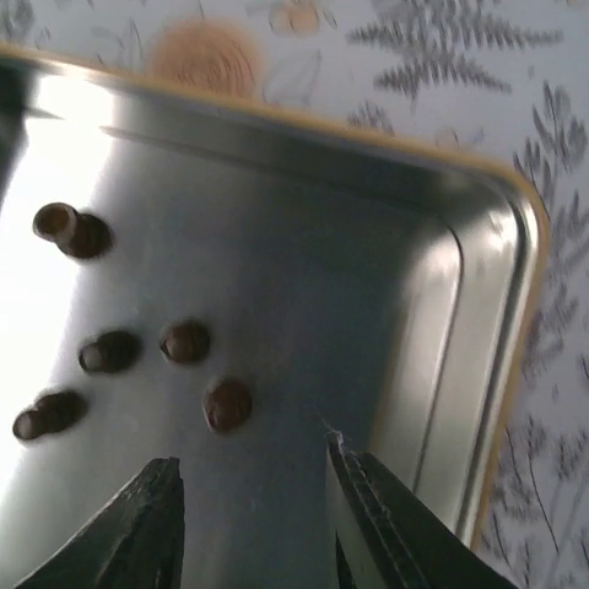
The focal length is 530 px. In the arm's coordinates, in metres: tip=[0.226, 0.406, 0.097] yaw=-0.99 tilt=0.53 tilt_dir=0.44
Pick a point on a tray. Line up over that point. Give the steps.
Tray: pixel (342, 242)
Going straight down, the gripper lands at: (251, 421)
Gap right in the image ≈ 0.031 m
Gap up in the image ≈ 0.061 m
Image right, in the arm's axes = (cos(yaw), sin(yaw)) = (cos(-0.99), sin(-0.99)) = (0.549, -0.836)
Image up, in the arm's axes = (-sin(yaw), cos(yaw)) = (0.836, 0.549)
Move = gap right · image right + gap up · image up = 0.031 · (0.549, -0.836) + 0.061 · (0.836, 0.549) = (0.068, 0.008) m
New position = tip + move = (0.226, 0.406) + (0.068, 0.008) = (0.294, 0.414) m
Distance to move = √(0.068² + 0.008²) = 0.068 m
Already lined up (within 0.02 m)? 0.068 ≥ 0.02, so no
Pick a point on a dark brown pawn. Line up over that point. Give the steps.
Dark brown pawn: pixel (226, 401)
Going straight down, the gripper lands at: (251, 421)
Gap right in the image ≈ -0.008 m
Gap up in the image ≈ 0.008 m
Image right, in the arm's axes = (cos(yaw), sin(yaw)) = (cos(-0.99), sin(-0.99)) = (0.549, -0.836)
Image up, in the arm's axes = (-sin(yaw), cos(yaw)) = (0.836, 0.549)
Move = gap right · image right + gap up · image up = -0.008 · (0.549, -0.836) + 0.008 · (0.836, 0.549) = (0.002, 0.011) m
New position = tip + move = (0.226, 0.406) + (0.002, 0.011) = (0.228, 0.417) m
Distance to move = √(0.002² + 0.011²) = 0.011 m
Already lined up (within 0.02 m)? 0.011 < 0.02, so yes
